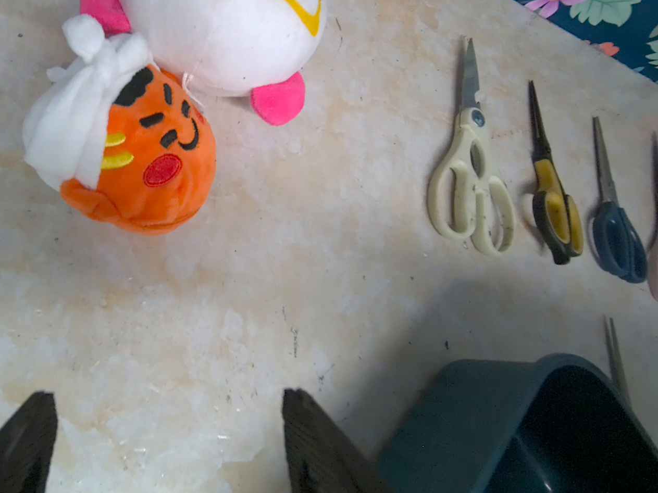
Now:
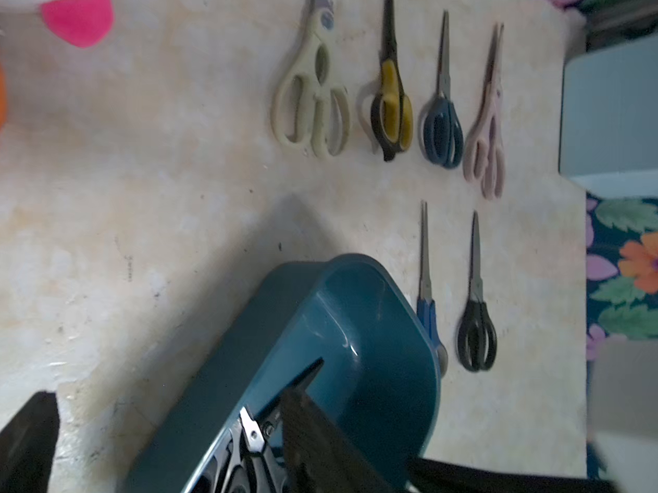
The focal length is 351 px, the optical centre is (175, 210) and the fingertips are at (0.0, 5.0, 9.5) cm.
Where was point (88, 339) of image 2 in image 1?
[254, 415]
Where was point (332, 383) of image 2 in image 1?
out of view
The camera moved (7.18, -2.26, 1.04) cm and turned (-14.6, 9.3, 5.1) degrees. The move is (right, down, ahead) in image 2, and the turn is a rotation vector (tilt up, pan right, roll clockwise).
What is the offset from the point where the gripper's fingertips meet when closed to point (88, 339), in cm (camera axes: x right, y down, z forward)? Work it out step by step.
Same point in image 1: (254, 415)
Lens distortion: small
Without the rotation = (254, 415) rotated by (14.6, -9.3, -5.1) degrees = (203, 301)
Parallax in x = 203 − 88 = 115 px
Pixels from centre = 203 − 175 = 28 px
Depth = (focal length × move right − pixels from centre × move ahead) ÷ parallax = (351 × 7.18 − 28 × 1.04) ÷ 115 = (2520.18 − 29.12) ÷ 115 = 2491.06 ÷ 115 = 21.7 cm
Right of the camera ≈ -5.3 cm
Down from the camera ≈ 7.5 cm
From the fingertips = (right, down, depth) − fingertips = (-5.3, 7.5, 21.7) − (0.0, 5.0, 9.5) = (-5.3, 2.5, 12.2) cm
Is that point where the fingertips would close? no
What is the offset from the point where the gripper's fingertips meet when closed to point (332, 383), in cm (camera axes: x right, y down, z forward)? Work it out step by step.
Same point in image 1: out of view, so can't triangulate
Depth ≈ 30.0 cm
Right of the camera ≈ 13.5 cm
Down from the camera ≈ 14.0 cm
From the fingertips = (right, down, depth) − fingertips = (13.5, 14.0, 30.0) − (0.0, 5.0, 9.5) = (13.5, 9.0, 20.5) cm
Is that point where the fingertips would close? no
